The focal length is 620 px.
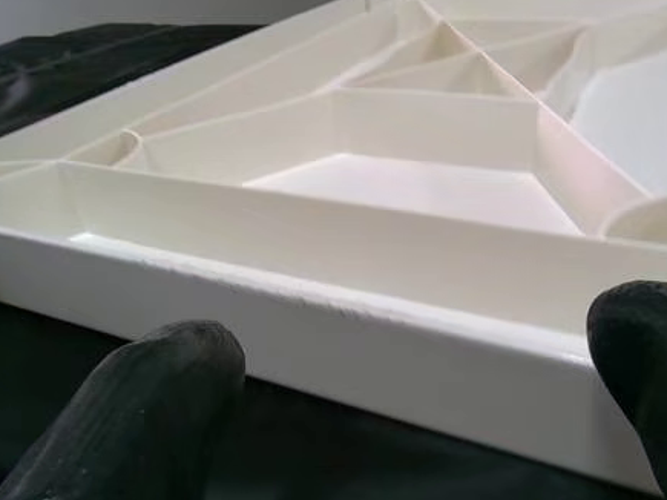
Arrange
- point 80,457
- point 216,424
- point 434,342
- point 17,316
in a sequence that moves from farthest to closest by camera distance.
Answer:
point 17,316
point 434,342
point 216,424
point 80,457

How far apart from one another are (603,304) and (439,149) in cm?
17.5

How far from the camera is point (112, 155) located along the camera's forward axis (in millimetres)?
248

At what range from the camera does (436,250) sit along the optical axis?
6.02 inches

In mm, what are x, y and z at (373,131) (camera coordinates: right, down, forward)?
(18, -51, 271)

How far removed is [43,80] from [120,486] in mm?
593

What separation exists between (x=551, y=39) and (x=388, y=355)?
247 millimetres

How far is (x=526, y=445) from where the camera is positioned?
0.13m

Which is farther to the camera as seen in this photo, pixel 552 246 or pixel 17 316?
pixel 17 316

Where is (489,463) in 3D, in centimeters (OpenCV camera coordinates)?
(3.5, 4.7, 13.3)

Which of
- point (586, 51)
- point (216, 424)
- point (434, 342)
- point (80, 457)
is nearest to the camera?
point (80, 457)

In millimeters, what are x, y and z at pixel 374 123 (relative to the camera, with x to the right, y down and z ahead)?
(18, -54, 269)

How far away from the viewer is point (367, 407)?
0.15 meters

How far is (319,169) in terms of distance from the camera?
0.28 meters

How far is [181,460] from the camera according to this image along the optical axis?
74 millimetres

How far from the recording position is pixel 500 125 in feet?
0.80

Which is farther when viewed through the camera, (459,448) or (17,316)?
(17,316)

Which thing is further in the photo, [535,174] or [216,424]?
[535,174]

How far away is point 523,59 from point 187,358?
285mm

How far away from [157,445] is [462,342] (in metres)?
0.07

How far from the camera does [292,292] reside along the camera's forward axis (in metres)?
0.14

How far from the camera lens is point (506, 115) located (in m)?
0.24

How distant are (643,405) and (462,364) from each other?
0.04 meters
